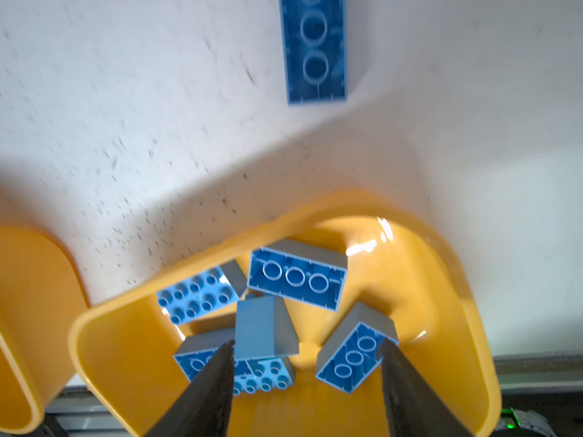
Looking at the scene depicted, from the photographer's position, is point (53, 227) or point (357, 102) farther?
point (53, 227)

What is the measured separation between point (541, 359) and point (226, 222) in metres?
0.259

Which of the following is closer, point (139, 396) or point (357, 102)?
point (357, 102)

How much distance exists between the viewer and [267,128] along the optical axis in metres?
0.159

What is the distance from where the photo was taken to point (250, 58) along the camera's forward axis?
14.8 centimetres

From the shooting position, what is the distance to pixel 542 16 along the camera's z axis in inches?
4.38

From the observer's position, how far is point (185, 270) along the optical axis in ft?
0.412

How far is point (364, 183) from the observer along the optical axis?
0.158 m

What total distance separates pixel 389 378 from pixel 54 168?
0.868 ft

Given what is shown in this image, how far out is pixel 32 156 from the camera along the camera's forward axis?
20.6cm

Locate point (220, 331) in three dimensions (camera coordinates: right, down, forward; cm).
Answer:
(-5.9, 9.0, 21.4)

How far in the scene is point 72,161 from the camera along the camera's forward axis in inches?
7.87

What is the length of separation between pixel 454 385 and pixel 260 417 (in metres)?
0.158

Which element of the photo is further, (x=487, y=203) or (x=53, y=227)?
(x=53, y=227)

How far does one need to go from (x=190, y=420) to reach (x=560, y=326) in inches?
9.49

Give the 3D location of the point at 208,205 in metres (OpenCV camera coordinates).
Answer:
(-0.061, -0.009, 0.188)

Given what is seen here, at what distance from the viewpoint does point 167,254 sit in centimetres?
21.2

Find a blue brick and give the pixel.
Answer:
(263,329)
